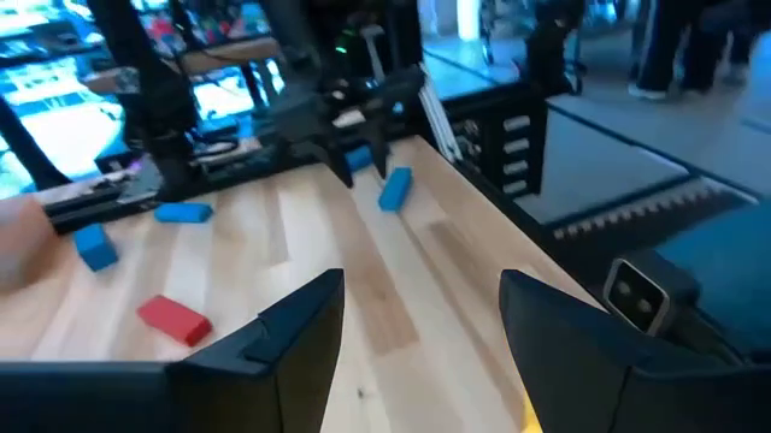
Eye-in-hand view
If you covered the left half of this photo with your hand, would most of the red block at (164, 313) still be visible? no
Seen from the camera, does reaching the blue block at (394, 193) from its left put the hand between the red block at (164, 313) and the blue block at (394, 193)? yes
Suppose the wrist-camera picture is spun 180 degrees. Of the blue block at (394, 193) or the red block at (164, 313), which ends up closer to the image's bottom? the blue block
